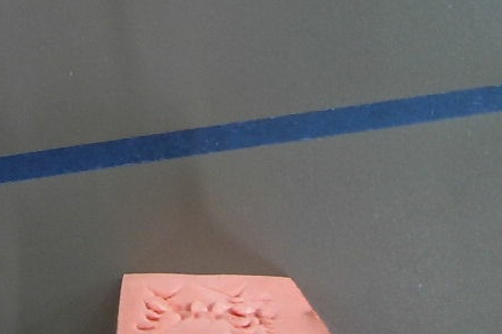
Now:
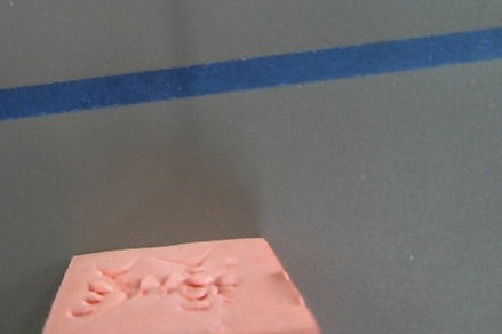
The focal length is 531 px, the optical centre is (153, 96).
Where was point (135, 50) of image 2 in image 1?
[178, 112]
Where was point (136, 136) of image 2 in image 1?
[180, 186]
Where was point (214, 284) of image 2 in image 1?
[254, 315]
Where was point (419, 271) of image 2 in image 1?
[426, 297]
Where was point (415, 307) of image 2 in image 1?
[424, 328]
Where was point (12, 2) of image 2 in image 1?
[70, 72]
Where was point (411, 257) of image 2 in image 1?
[419, 286]
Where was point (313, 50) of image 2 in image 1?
[332, 109]
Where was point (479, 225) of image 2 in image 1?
[478, 257]
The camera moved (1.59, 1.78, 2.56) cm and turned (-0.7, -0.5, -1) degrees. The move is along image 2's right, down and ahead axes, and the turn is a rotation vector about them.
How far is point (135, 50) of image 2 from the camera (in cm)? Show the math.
Same point in image 1: (178, 112)
Lens distortion: small
With the camera's turn undone = (178, 112) rotated by (0.7, 0.5, 1) degrees = (182, 106)
Parallax in y = 106 − 50 = 56 px
Pixels from centre = 106 − 96 = 10 px
Depth = (focal length × move down − pixels from centre × move ahead) ÷ parallax = (531 × 1.78 − 10 × 2.56) ÷ 56 = (945.18 − 25.6) ÷ 56 = 919.58 ÷ 56 = 16.4 cm
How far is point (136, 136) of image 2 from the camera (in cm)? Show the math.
Same point in image 1: (180, 186)
Lens distortion: small
With the camera's turn undone = (180, 186) rotated by (0.7, 0.5, 1) degrees = (183, 180)
Parallax in x = 183 − 136 = 47 px
Pixels from centre = 183 − 153 = 30 px
Depth = (focal length × move right − pixels from centre × move ahead) ÷ parallax = (531 × 1.59 − 30 × 2.56) ÷ 47 = (844.29 − 76.8) ÷ 47 = 767.49 ÷ 47 = 16.3 cm
